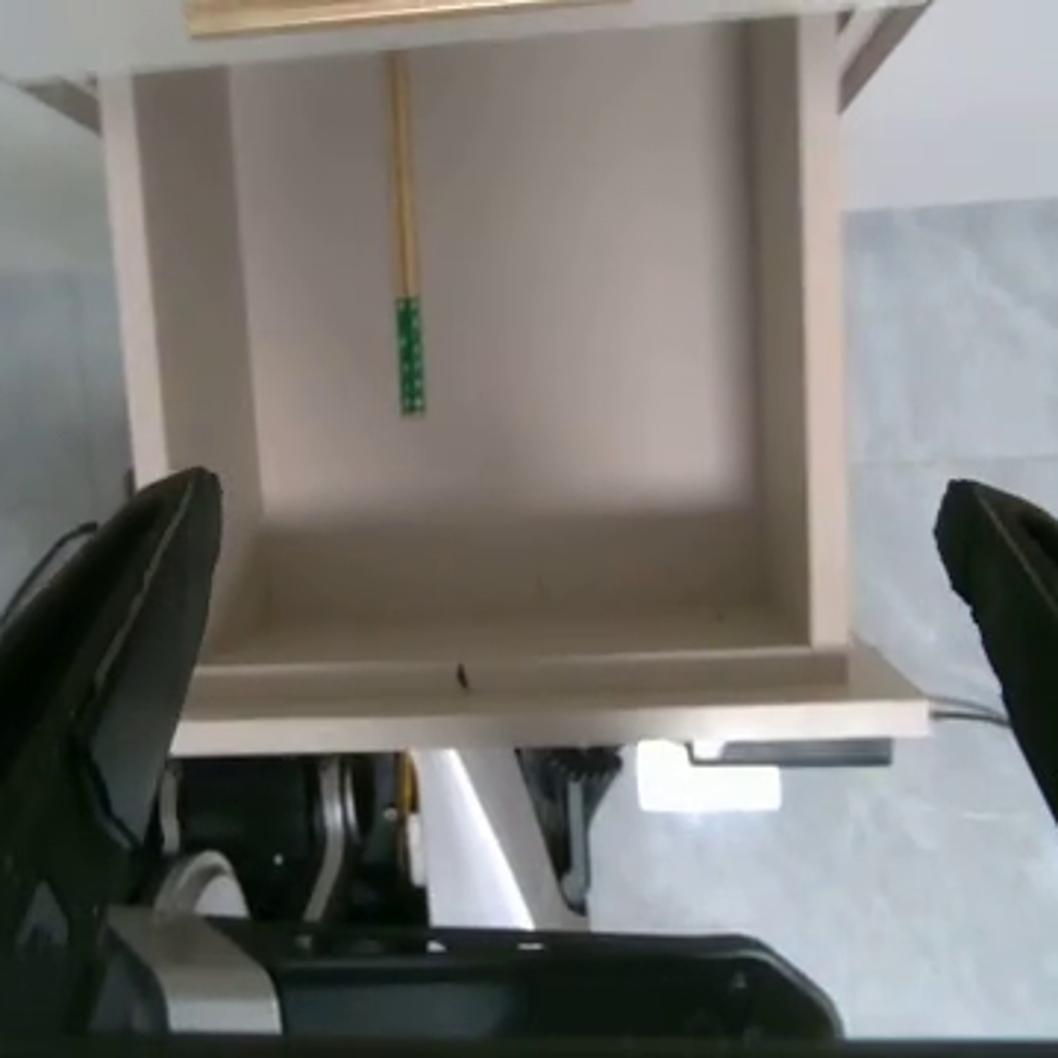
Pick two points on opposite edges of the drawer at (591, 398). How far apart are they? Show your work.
Actual span: about 35.2 cm
Edges: (134, 442), (842, 375)
Span in the image = sqrt((842 - 134)^2 + (442 - 375)^2) = 711 px
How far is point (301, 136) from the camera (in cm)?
60.4
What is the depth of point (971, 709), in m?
0.974
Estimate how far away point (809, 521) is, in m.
0.470
